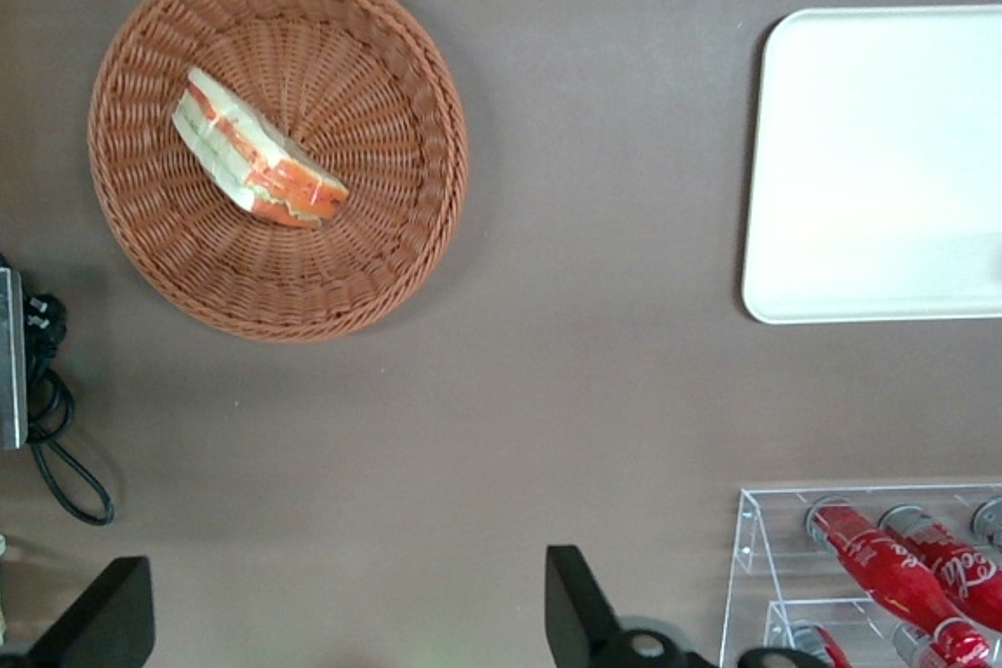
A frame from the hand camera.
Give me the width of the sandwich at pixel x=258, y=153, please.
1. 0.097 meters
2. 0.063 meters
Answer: 2
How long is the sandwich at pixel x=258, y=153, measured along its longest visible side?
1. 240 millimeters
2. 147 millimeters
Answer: 2
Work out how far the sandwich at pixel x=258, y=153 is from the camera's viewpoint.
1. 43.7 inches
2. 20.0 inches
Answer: 2
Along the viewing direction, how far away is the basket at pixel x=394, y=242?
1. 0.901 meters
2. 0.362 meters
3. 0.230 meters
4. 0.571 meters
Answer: 4
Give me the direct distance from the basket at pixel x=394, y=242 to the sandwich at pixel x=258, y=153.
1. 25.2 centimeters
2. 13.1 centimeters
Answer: 2
